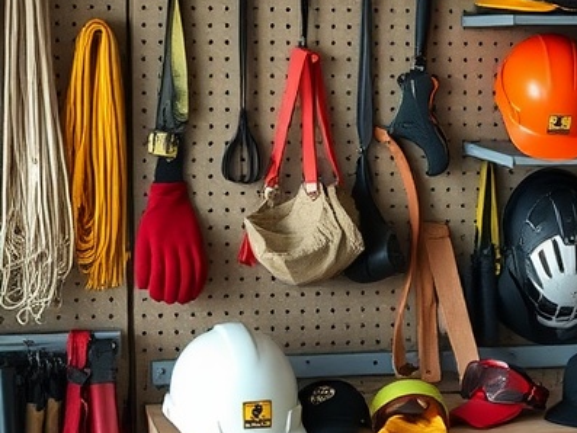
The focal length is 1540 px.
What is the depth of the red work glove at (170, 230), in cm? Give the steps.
Edges: (173, 158), (172, 305)
Actual span ≈ 34.3 cm
Span in pixels = √((173 - 172)² + (305 - 158)²) = 147 px
Depth = focal length × actual span / span in pixels = 1540 × 34.3 / 147 = 359.3 cm
